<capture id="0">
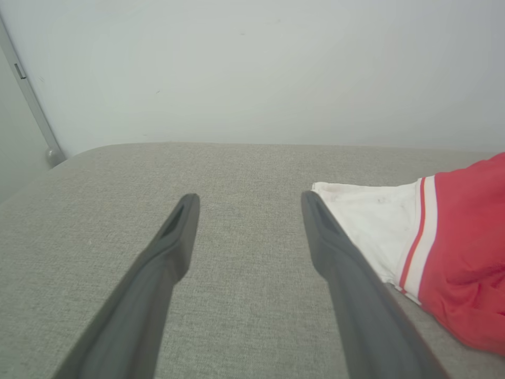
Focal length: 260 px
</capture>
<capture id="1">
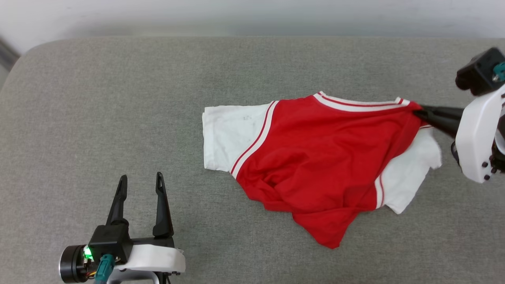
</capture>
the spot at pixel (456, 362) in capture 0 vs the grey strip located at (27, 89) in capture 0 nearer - The spot at pixel (456, 362) in capture 0
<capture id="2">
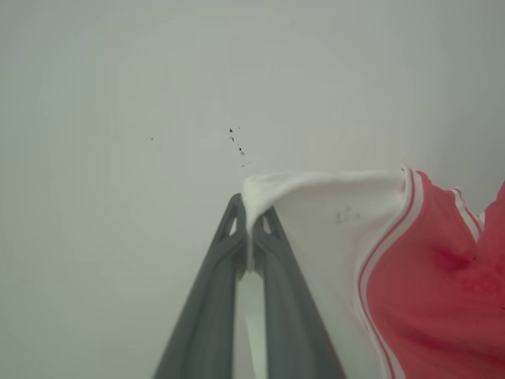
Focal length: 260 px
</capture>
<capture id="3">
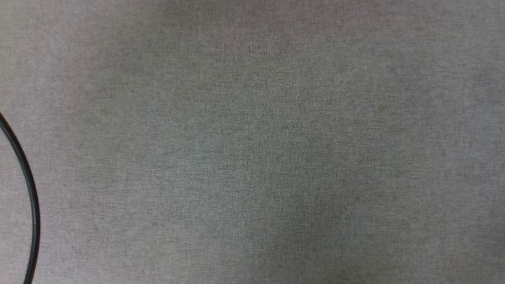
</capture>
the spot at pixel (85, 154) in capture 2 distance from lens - 39.4 cm
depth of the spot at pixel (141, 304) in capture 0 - 6.4 cm
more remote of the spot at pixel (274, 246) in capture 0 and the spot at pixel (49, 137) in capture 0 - The spot at pixel (49, 137) in capture 0
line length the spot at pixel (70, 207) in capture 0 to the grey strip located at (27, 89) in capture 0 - 55.0 cm
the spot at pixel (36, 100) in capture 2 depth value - 37.1 cm
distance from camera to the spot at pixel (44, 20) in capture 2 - 36.2 cm
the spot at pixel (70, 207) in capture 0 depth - 31.0 cm
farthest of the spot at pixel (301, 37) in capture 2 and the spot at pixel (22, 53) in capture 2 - The spot at pixel (301, 37) in capture 2
